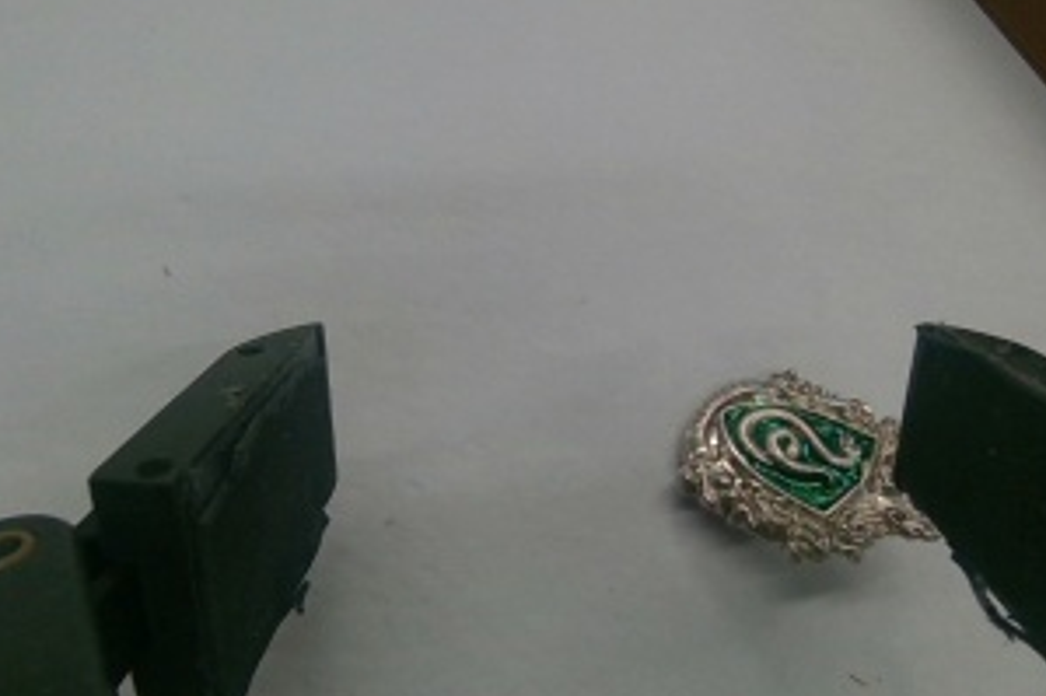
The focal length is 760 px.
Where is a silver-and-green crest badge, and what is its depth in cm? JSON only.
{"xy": [788, 445], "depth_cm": 12.6}
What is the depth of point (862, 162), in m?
0.17
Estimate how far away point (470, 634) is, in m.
0.11
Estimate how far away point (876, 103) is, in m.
0.18
